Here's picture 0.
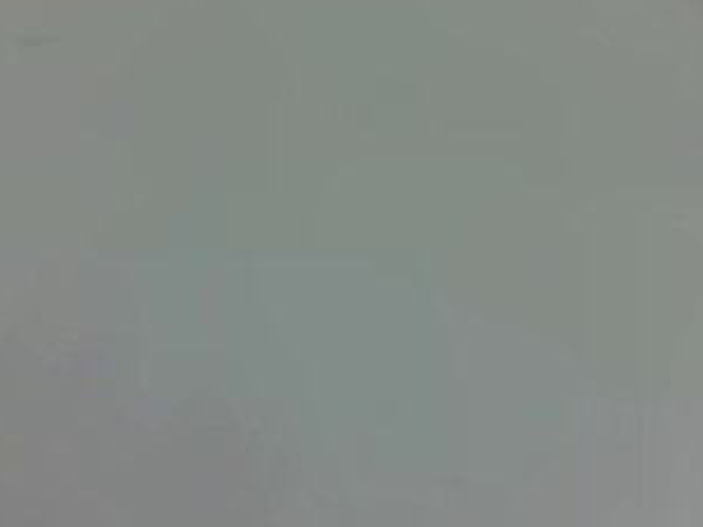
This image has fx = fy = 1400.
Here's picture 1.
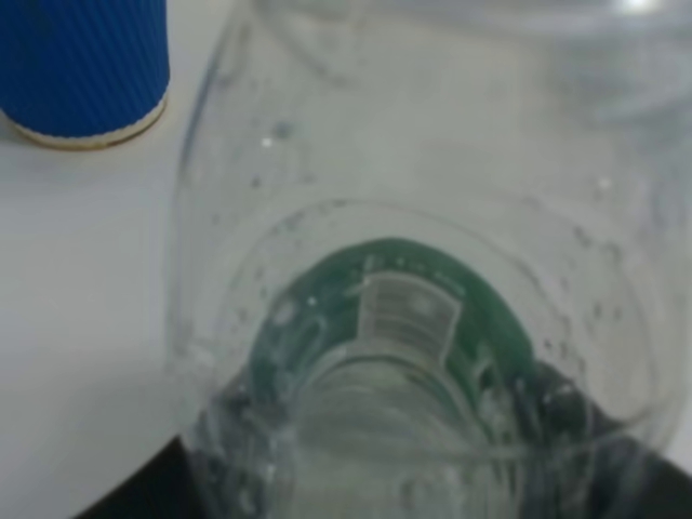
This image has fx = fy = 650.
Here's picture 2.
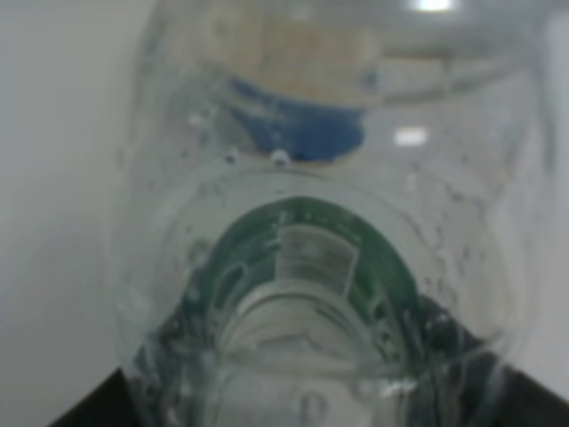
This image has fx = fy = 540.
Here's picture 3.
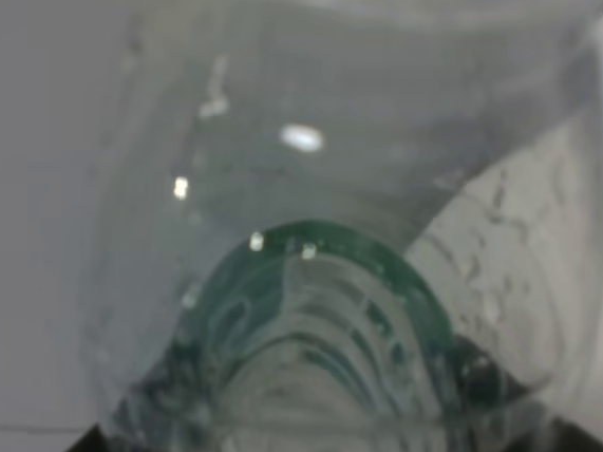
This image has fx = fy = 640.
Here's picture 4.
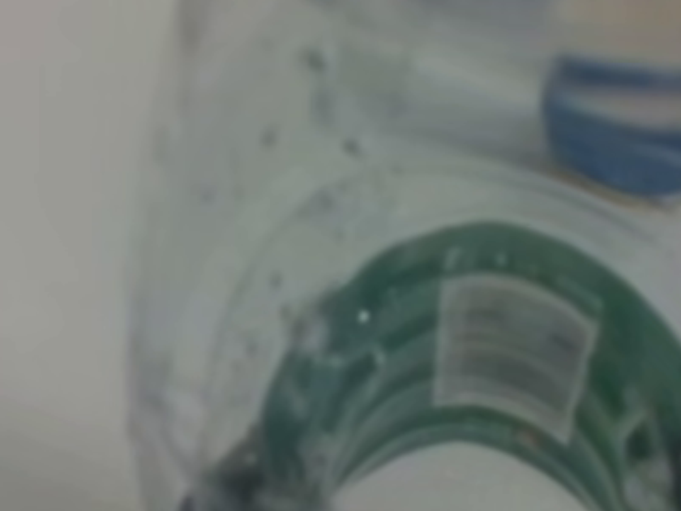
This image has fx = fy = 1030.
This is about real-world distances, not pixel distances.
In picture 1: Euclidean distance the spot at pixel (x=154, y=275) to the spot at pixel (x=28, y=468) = 6 cm.
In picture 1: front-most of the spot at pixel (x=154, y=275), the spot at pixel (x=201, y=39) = The spot at pixel (x=154, y=275).
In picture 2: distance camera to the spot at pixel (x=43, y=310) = 21 cm.
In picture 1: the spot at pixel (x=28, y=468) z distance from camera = 13 cm.
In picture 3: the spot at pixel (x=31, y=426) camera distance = 32 cm.
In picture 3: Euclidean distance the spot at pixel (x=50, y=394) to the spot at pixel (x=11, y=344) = 3 cm.
